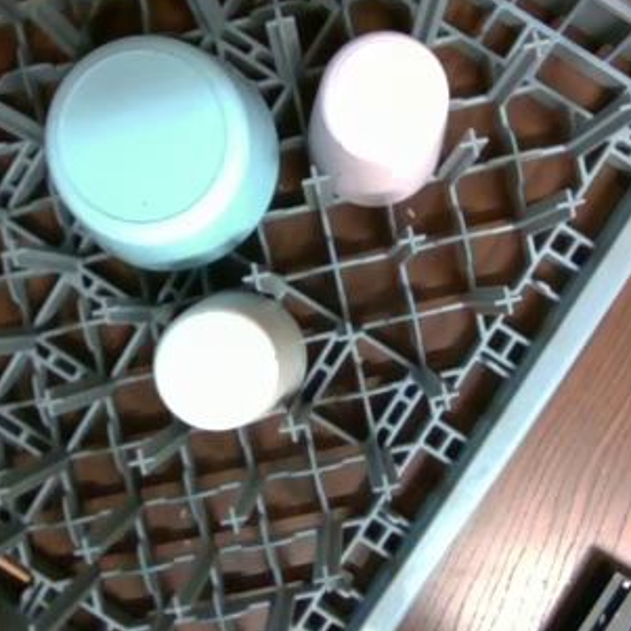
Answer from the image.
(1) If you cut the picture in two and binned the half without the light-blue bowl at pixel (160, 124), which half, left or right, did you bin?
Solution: Right
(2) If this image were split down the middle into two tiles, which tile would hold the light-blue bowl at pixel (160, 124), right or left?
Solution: Left
